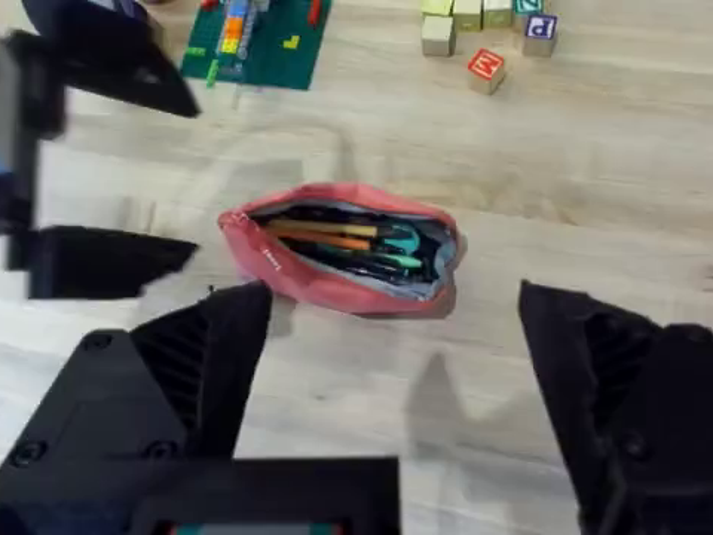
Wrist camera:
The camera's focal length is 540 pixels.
Find the distance between the pens at <348, 242> and the camera. Reply in plain English.
Answer:
The distance from the camera to the pens at <348, 242> is 20.5 inches.
How far back from the lens is point <343, 324>? Reply in plain English.
Answer:
Seen from the camera, point <343, 324> lies at a depth of 21.3 inches.
how much farther is point <275, 140> compared to point <392, 247>
Reply in plain English.
Answer:
Point <275, 140> sits deeper in the scene than point <392, 247>, by 3.6 inches.
is point <143, 231> nearer to camera compared to point <410, 248>
Answer:
No.
